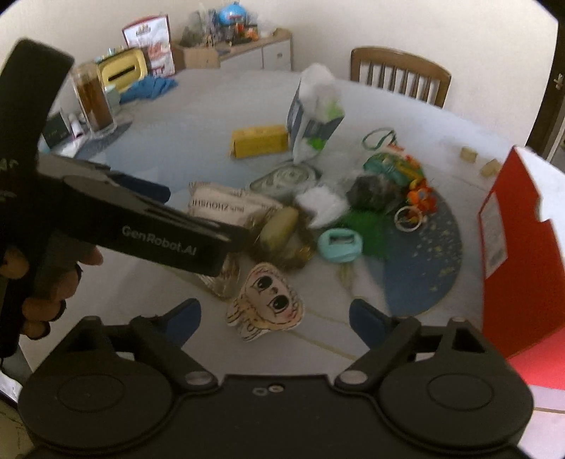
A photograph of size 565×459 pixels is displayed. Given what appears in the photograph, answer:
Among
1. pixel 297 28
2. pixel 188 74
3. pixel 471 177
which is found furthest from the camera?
pixel 297 28

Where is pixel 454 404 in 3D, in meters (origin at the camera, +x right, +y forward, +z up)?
(0.039, 0.040, -0.036)

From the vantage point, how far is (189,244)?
124 millimetres

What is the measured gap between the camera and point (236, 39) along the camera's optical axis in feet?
2.88

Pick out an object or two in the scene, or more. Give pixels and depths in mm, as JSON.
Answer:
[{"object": "blue round mat", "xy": [423, 254], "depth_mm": 239}, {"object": "cartoon face cutout", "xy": [270, 300], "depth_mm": 184}]

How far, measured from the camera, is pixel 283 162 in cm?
34.0

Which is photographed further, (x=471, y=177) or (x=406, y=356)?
(x=471, y=177)

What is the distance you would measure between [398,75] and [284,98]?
863 millimetres

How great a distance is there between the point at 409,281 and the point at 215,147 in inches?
12.59

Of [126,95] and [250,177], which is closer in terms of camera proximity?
[250,177]

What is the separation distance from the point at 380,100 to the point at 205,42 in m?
0.86

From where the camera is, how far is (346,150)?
1.172ft

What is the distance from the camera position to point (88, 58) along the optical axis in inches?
21.58

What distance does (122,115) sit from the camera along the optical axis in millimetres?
526

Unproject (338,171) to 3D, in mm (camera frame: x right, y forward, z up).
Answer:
(78, 326, 91)

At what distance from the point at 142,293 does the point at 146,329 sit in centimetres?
17.6

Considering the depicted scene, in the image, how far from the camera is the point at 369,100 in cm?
48.3

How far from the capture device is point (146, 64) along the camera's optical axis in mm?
624
